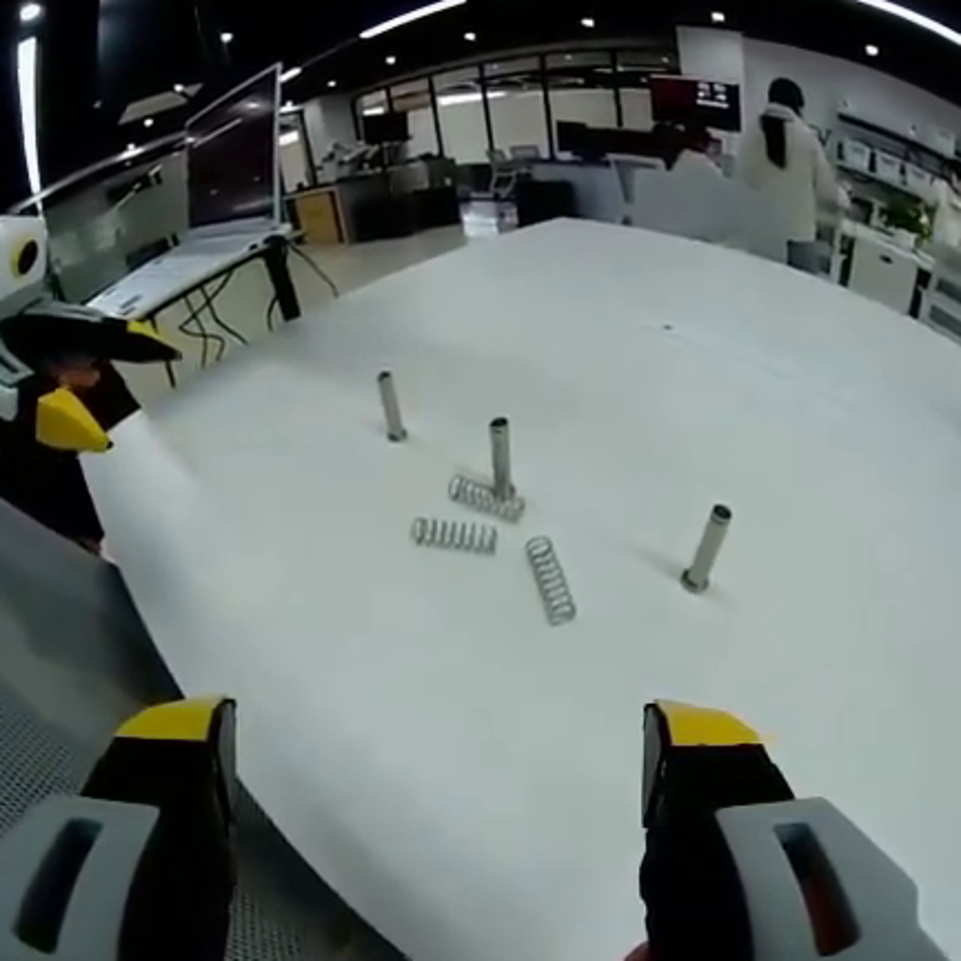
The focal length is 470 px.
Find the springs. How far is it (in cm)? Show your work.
Position in the image: (453, 535)
Endpoints: (411, 529), (496, 541)
Span in pixels = √((496 - 411)² + (541 - 529)²) = 86 px
True span ≈ 5.6 cm
Depth = focal length × true span / span in pixels = 470 × 5.6 / 86 = 30.6 cm
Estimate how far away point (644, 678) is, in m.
0.206
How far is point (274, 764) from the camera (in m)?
0.200
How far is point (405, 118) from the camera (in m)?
3.996
